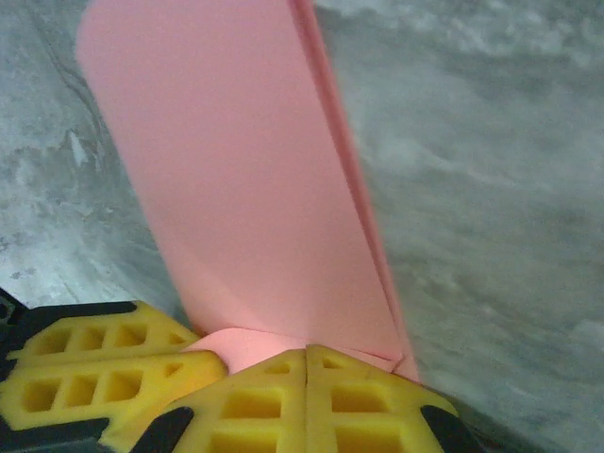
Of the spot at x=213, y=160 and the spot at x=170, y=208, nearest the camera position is the spot at x=213, y=160.
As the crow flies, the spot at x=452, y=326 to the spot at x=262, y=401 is 39 millimeters.
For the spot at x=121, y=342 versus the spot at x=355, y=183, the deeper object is the spot at x=121, y=342.
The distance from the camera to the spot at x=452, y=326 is 63 millimeters.
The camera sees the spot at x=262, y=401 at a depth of 72 millimeters.
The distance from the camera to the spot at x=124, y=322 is 134 millimeters.
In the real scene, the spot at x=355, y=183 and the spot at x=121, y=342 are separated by 107 millimeters, point to point.
